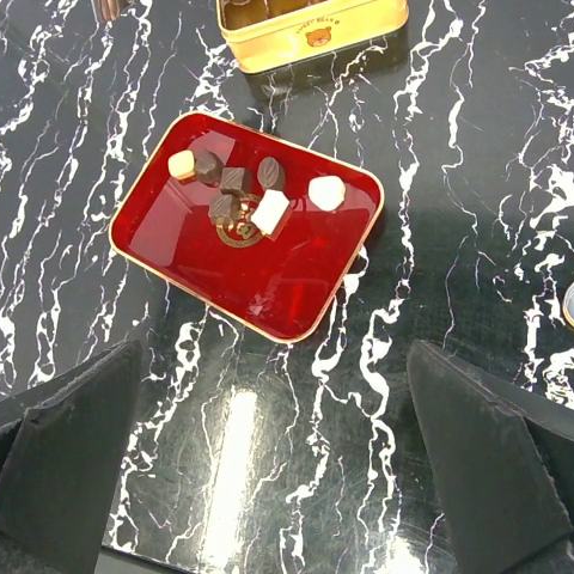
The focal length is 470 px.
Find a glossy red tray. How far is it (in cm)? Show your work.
Location: (278, 284)
Opposite edges: (200, 298), (286, 142)
Size in the image = sqrt((286 - 200)^2 + (298 - 142)^2) = 178 px
True size ≈ 16.7 cm
Distance from the camera = focal length * true size / size in the image = 470 * 16.7 / 178 = 44.1 cm
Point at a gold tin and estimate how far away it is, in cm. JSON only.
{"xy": [334, 24], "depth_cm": 44.8}
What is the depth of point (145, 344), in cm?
44.5
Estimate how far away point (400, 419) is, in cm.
36.6
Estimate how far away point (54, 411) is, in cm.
9.2
